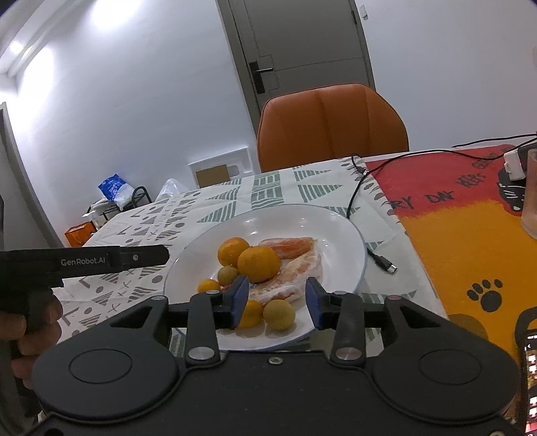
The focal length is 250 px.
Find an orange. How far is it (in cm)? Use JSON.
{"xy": [230, 250], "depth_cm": 27.5}
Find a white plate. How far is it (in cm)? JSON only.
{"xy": [340, 242], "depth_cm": 25.3}
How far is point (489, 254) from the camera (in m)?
0.206
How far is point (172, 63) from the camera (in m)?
1.396
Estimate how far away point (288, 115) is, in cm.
72.8
